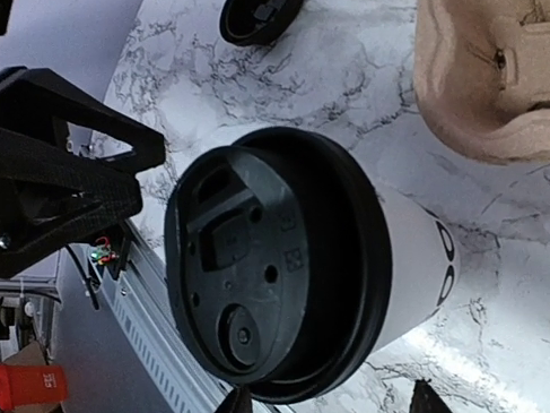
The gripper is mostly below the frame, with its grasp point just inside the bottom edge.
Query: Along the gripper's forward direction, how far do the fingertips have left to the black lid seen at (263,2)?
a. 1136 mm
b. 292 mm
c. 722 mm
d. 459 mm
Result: b
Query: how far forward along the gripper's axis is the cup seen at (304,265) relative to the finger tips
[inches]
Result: 0.6 in
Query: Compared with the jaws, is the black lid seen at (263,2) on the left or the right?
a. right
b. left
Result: b
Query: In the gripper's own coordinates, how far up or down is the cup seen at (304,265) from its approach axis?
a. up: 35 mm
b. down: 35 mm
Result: a
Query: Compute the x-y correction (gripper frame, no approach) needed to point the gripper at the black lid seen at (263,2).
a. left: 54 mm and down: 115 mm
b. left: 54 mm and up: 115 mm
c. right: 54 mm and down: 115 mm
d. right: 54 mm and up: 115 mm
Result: b
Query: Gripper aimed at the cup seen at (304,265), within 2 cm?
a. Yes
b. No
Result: b
